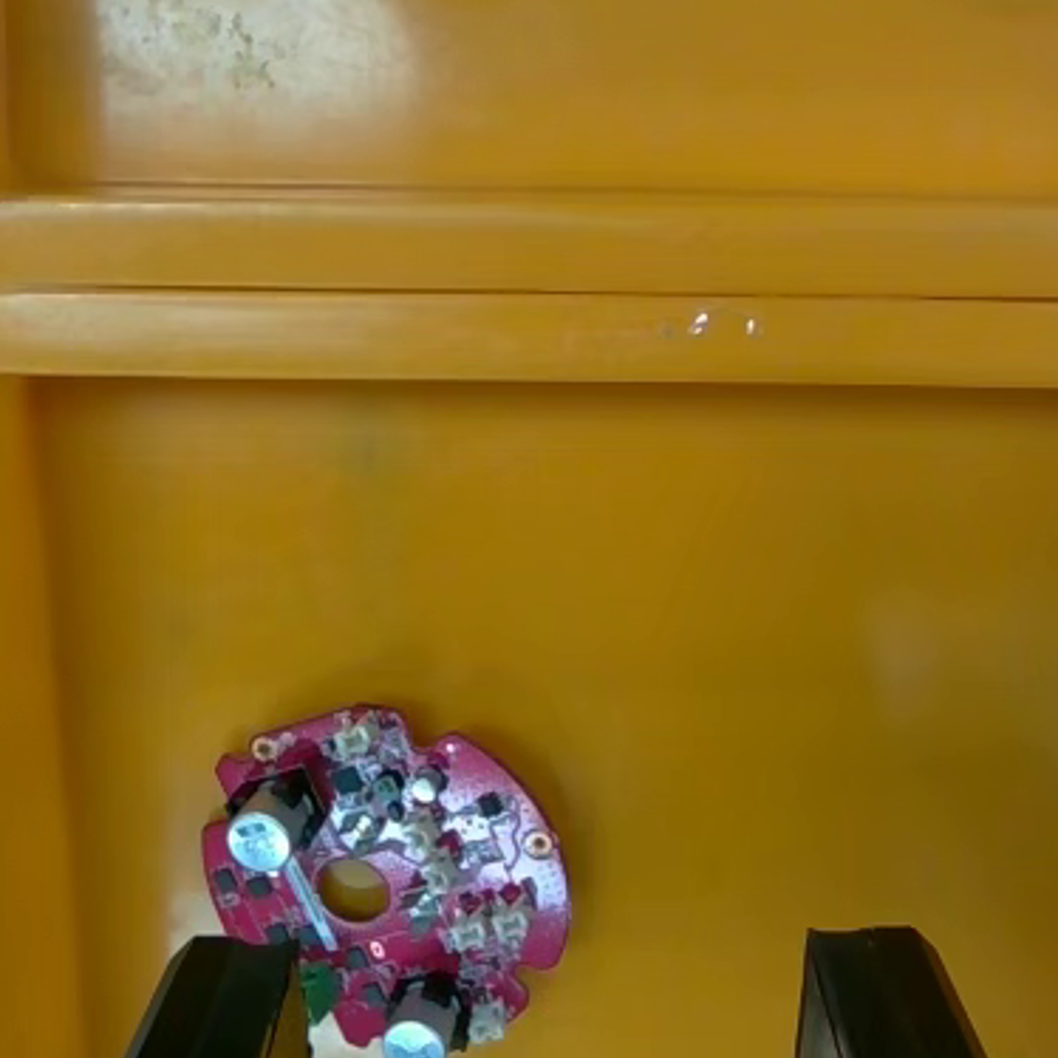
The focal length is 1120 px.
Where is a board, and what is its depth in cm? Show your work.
Pixel: (383, 878)
Edges: (254, 738), (522, 1006)
Size in the image = √((522 - 254)² + (1006 - 738)²) = 379 px
Actual size ≈ 9.4 cm
Depth = focal length · actual size / size in the image = 1120 · 9.4 / 379 = 27.8 cm
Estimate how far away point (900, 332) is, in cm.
19.1
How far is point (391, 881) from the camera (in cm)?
26.8
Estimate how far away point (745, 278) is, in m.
0.19
